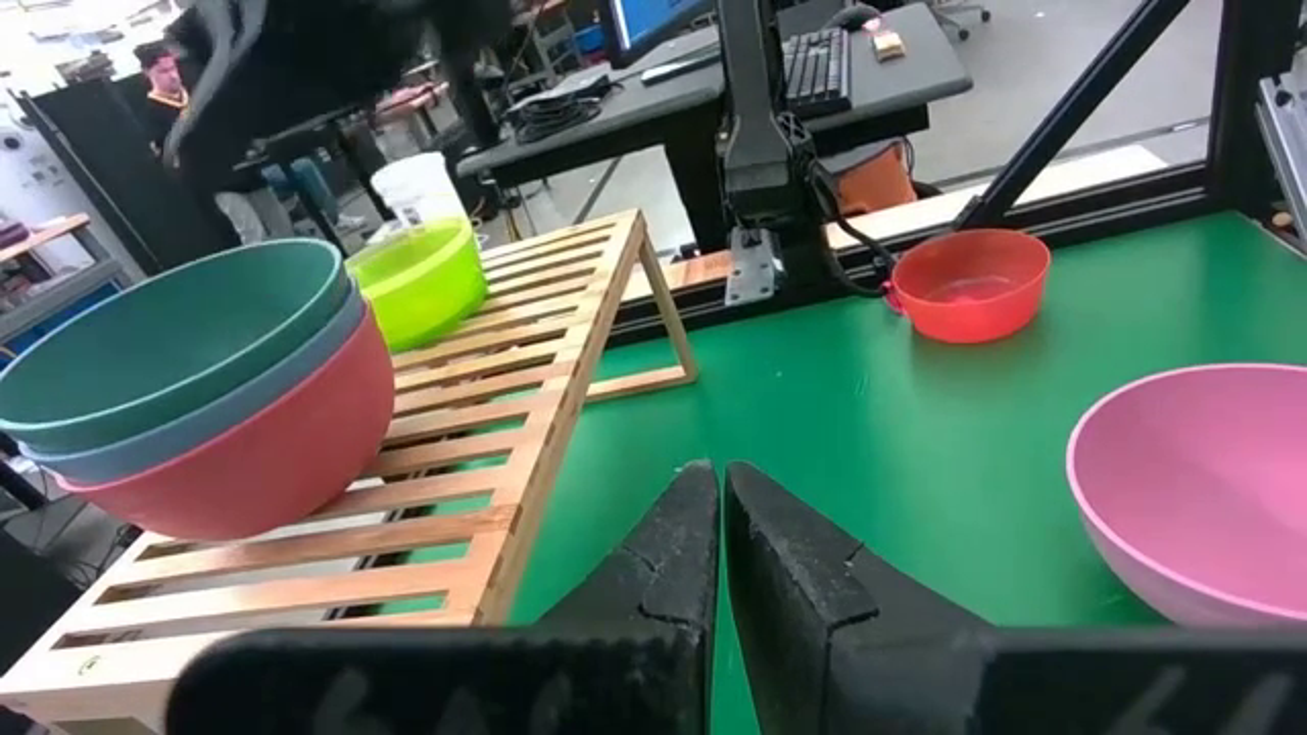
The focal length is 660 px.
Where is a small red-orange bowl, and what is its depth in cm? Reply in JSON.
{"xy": [969, 276], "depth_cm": 58.9}
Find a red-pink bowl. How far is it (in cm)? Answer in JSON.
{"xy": [256, 478], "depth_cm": 27.1}
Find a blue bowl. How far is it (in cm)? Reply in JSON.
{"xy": [125, 458], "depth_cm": 24.6}
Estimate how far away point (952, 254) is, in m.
0.588
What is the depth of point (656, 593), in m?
0.064
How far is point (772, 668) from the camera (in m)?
0.076
